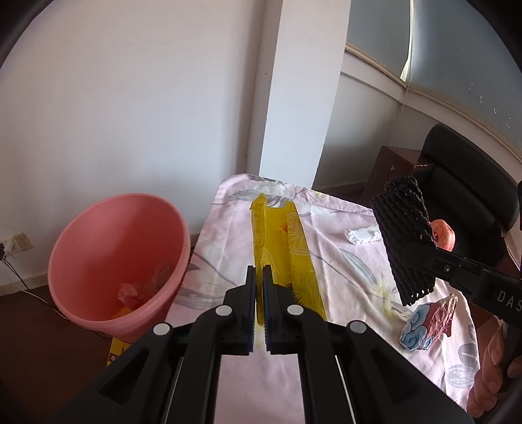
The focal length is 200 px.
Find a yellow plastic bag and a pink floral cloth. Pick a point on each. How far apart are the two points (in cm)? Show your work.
Yellow plastic bag: at (280, 242), depth: about 13.2 cm
Pink floral cloth: at (260, 386), depth: about 14.4 cm
Difference across the image: about 14.4 cm
Depth difference = 14.4 - 13.2 = 1.2 cm
Distance = sqrt(difference across the image^2 + depth difference^2) = sqrt(14.4^2 + 1.2^2) = 14.4 cm
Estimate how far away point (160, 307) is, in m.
0.172
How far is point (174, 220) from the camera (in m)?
0.261
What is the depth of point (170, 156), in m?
0.583
